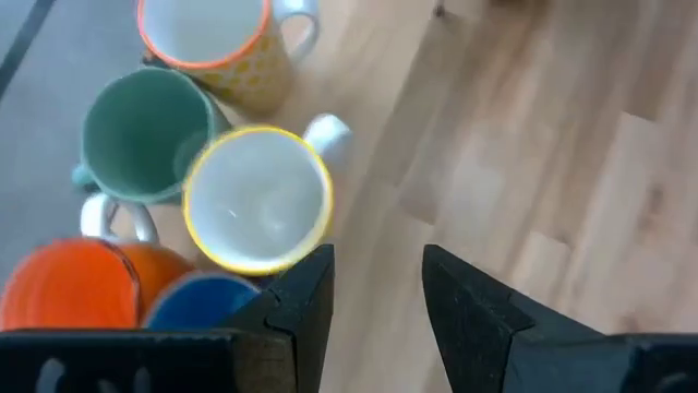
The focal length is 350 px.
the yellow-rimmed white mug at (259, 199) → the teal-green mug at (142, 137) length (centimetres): 11.4
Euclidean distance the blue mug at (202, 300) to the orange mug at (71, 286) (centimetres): 8.2
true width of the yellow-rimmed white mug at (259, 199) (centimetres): 8.5
